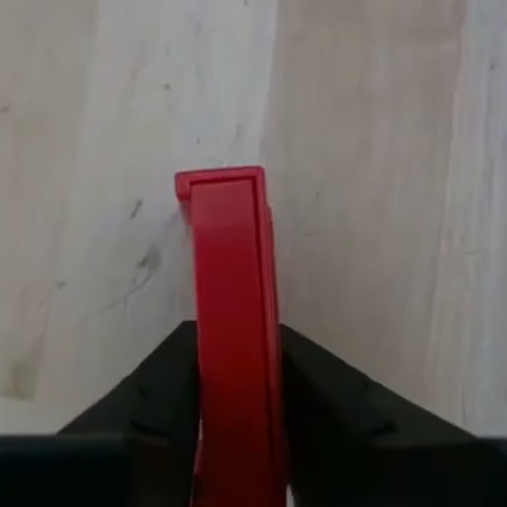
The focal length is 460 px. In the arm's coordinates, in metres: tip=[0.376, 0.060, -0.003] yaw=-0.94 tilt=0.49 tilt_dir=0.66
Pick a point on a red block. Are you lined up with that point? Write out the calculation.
Red block: at (234, 317)
Spot straight below the gripper: (230, 338)
Error right in the picture ≈ -0.001 m
Error up in the picture ≈ 0.005 m
Picture right, in the arm's axes = (cos(yaw), sin(yaw)) = (cos(-0.94), sin(-0.94)) = (0.590, -0.808)
Picture up, in the arm's axes = (-sin(yaw), cos(yaw)) = (0.808, 0.590)
Move = error right × picture right + error up × picture up = -0.001 × (0.590, -0.808) + 0.005 × (0.808, 0.590) = (0.003, 0.004) m
New position = tip + move = (0.376, 0.060) + (0.003, 0.004) = (0.379, 0.064) m
Length of the move = √(0.003² + 0.004²) = 0.005 m
Lined up (within 0.02 m)? 0.005 < 0.02, so yes
